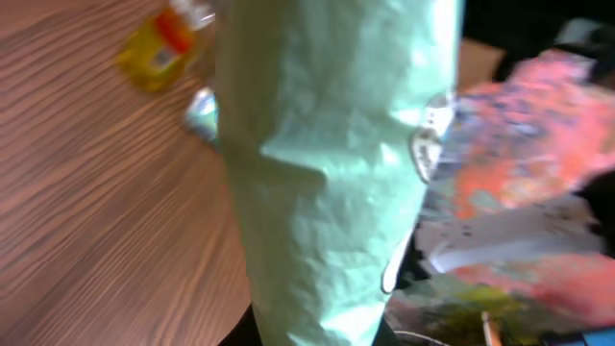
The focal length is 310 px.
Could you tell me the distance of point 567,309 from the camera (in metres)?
1.229

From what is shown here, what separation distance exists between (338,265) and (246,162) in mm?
27

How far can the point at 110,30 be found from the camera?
1.185ft

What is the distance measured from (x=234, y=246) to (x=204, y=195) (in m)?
0.076

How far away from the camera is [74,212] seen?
0.275 m

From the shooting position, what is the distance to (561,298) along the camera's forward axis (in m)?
1.205

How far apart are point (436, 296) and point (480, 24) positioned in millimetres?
1499

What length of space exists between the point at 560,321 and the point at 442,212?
0.743 meters

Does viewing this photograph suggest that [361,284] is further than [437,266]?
No

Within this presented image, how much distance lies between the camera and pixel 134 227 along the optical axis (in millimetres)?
311

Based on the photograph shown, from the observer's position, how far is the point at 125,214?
1.012 feet

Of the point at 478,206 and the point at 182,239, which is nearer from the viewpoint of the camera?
the point at 182,239

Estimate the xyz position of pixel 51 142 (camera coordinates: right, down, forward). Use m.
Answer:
(-0.232, -0.028, 0.278)

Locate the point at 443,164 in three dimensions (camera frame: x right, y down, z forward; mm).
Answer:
(434, -29, 1002)

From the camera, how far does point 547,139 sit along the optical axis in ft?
2.838

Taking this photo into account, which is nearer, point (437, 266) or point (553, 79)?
point (437, 266)

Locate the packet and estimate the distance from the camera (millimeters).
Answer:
(327, 173), 57 millimeters

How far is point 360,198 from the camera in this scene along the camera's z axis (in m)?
0.059
